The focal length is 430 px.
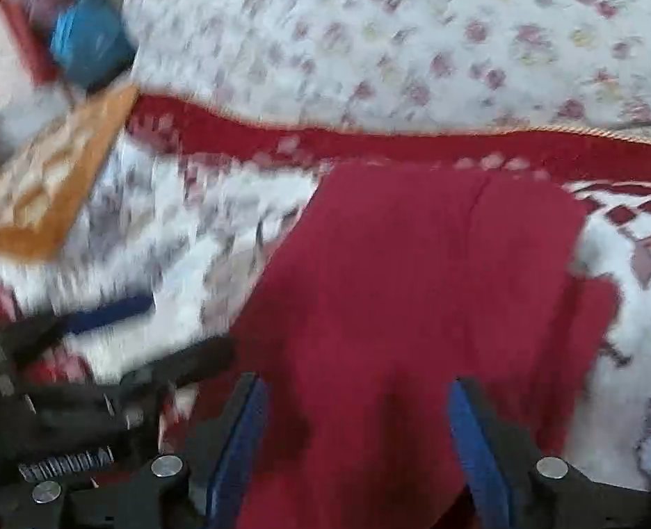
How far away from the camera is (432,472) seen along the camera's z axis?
0.478ft

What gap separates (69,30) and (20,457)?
42.73 inches

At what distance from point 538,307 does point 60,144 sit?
756mm

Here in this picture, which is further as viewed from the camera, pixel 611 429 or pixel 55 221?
pixel 55 221

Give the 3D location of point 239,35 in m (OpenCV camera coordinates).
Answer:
(-0.144, -0.370, 0.614)

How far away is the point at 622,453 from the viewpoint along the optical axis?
16.0 centimetres

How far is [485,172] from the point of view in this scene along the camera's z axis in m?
0.242

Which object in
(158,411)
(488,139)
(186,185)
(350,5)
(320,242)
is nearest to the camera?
(158,411)

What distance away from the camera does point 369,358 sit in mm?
190

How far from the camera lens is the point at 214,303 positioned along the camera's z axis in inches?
13.75

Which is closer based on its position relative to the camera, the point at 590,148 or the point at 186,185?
the point at 590,148

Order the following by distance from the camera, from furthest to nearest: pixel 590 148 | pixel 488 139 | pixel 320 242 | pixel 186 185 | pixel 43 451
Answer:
pixel 186 185
pixel 488 139
pixel 590 148
pixel 320 242
pixel 43 451

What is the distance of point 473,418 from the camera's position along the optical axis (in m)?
0.091

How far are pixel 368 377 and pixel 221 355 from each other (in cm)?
6.5

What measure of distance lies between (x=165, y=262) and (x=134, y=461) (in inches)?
12.55

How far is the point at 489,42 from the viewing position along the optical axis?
0.403m

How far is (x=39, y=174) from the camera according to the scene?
0.576 metres

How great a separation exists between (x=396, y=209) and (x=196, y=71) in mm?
620

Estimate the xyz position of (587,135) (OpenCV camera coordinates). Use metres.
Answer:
(0.272, -0.137, 0.373)

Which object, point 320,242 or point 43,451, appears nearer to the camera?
point 43,451

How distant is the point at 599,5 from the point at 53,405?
53.7cm

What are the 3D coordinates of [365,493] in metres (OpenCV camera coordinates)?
(0.015, 0.092, 0.153)

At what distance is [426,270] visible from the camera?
0.208 meters
